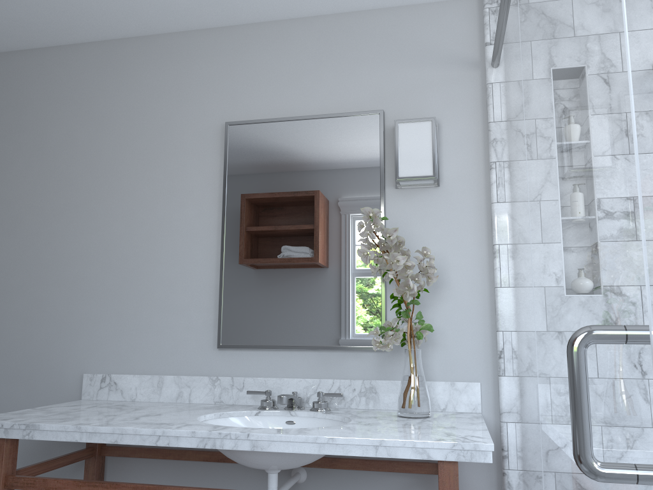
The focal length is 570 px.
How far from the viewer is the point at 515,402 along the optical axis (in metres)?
2.81

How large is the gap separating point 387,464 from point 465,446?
0.65 m

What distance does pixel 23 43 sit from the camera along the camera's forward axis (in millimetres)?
2746

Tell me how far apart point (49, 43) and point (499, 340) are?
2.48 meters

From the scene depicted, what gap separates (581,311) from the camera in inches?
93.3

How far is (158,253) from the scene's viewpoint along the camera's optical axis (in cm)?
248

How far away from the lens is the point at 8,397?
8.27ft

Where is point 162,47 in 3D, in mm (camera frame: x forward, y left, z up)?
(2639, 766, 921)

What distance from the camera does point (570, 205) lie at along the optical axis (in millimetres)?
2693

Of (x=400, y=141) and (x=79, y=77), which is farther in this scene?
(x=79, y=77)

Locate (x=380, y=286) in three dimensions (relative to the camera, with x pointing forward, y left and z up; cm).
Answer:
(222, -21, -16)

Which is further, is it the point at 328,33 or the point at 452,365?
the point at 328,33

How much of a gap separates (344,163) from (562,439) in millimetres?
1355

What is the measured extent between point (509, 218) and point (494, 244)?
43.5 inches

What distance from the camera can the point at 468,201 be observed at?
2228mm

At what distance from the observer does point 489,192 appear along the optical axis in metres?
2.21

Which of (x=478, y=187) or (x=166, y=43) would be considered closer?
(x=478, y=187)

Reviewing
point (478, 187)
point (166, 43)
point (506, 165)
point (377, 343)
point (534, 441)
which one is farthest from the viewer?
point (506, 165)

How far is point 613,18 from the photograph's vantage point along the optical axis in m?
3.04

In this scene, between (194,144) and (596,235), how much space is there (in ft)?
6.13

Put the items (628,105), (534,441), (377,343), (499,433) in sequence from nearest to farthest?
1. (377,343)
2. (499,433)
3. (534,441)
4. (628,105)

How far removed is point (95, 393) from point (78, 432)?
715mm

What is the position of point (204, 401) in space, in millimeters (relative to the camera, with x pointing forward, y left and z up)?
(2305, 498, -638)
